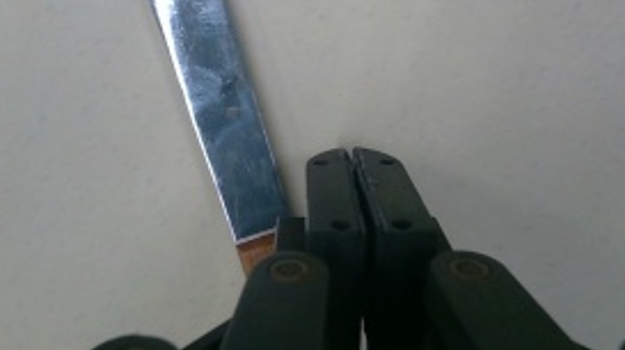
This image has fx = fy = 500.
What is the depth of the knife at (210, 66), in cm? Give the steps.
Actual size ≈ 1.6 cm
Endpoints: (179, 77), (242, 56)
Size in pixels = √((242 − 179)² + (77 − 56)²) = 66 px
Distance = focal length × actual size ÷ size in pixels = 500 × 1.6 ÷ 66 = 12.1 cm
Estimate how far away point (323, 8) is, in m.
0.119
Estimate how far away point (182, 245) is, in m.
0.122
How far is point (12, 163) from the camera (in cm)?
12.1
